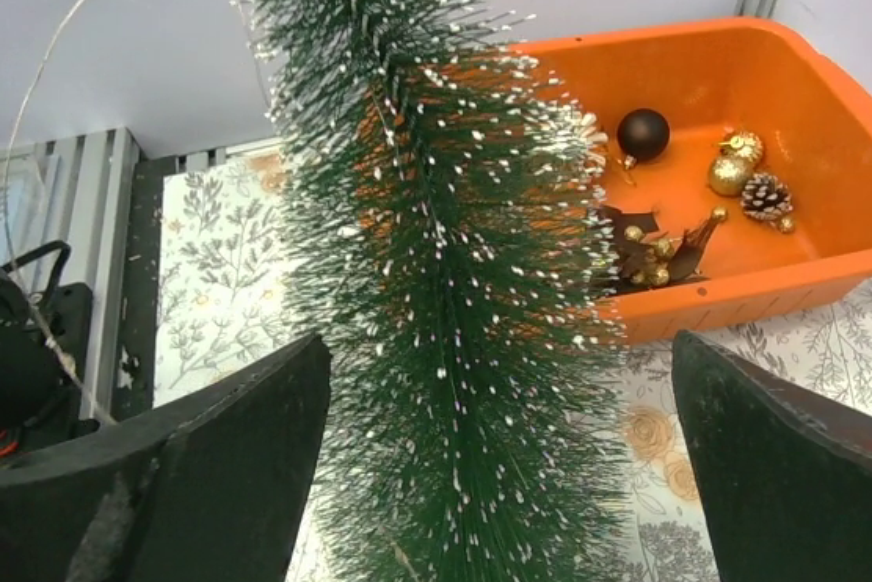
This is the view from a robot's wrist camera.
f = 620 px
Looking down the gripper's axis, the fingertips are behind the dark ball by 14.4 in.
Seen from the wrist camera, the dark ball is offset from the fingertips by 5.0 in right.
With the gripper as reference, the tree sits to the left.
